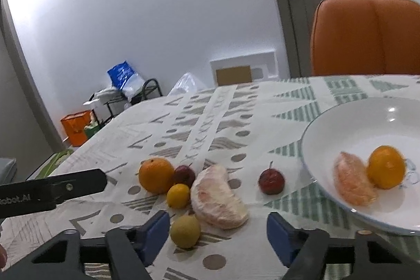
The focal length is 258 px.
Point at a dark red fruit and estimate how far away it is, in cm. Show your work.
Location: (184, 175)
Endpoints: (174, 172), (195, 178)
Size in the image = √((195 - 174)² + (178 - 172)²) = 22 px
Real size ≈ 2.4 cm
Distance = focal length · real size / size in the image = 258 · 2.4 / 22 = 28.1 cm
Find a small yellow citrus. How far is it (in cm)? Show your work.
Location: (178, 195)
Endpoints: (178, 183), (178, 209)
Size in the image = 209 - 183 = 26 px
Real size ≈ 2.6 cm
Distance = focal length · real size / size in the image = 258 · 2.6 / 26 = 25.8 cm
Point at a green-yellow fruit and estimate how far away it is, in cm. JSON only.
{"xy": [185, 230], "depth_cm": 20.5}
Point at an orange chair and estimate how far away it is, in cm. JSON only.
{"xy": [383, 37], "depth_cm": 57.6}
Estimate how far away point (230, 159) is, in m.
0.302
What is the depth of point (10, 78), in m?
1.890
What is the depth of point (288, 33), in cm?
147.4
